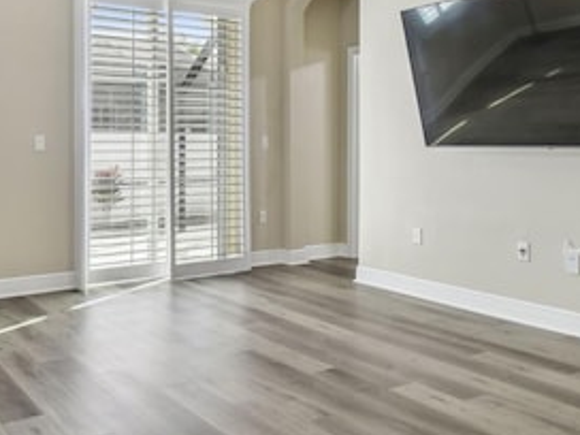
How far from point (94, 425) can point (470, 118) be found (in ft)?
9.86

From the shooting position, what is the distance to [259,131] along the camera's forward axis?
6.38m

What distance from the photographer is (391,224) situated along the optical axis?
5472 millimetres

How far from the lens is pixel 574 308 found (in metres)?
4.34

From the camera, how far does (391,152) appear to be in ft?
17.8

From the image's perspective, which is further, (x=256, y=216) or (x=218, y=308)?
(x=256, y=216)

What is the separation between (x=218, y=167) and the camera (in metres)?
5.97

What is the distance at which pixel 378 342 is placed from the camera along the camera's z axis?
161 inches

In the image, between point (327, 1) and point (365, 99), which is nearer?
point (365, 99)

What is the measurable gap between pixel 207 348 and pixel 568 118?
243 centimetres

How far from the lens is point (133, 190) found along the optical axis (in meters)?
5.49

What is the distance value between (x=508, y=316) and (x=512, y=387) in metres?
1.34

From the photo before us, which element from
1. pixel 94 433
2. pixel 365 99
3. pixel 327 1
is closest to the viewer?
pixel 94 433

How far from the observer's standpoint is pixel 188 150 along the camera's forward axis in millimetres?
5773

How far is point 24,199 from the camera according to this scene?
16.7 ft

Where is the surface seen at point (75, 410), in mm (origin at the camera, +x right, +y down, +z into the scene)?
(-934, 828, 2974)

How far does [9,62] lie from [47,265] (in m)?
1.59

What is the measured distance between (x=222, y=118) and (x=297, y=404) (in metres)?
3.39

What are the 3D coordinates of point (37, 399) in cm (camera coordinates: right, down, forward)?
(-115, 82, 309)

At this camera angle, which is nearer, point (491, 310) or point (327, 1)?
point (491, 310)

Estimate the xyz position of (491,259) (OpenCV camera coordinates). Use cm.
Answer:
(134, 26, 477)

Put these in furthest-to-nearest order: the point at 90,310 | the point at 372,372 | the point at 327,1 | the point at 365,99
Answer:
the point at 327,1 → the point at 365,99 → the point at 90,310 → the point at 372,372

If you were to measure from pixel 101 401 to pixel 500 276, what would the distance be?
281 centimetres
